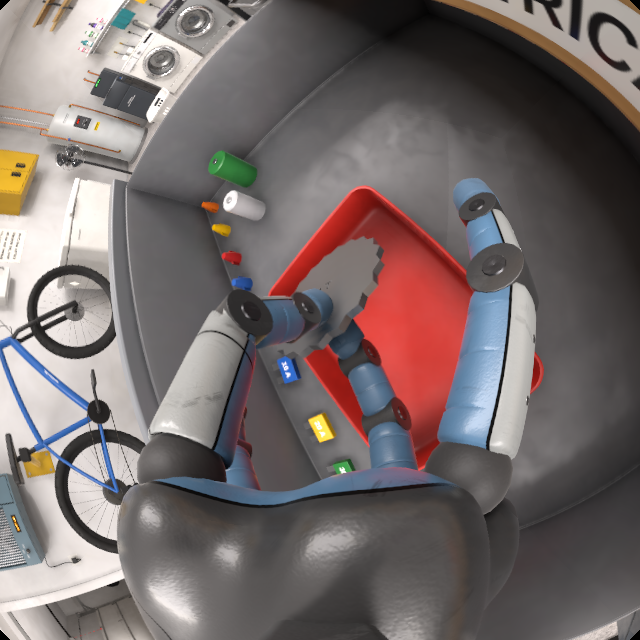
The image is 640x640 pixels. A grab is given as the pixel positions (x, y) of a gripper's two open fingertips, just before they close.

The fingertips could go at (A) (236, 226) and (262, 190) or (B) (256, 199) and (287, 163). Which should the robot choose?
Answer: A

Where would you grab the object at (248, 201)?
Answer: [[240, 225], [255, 189]]

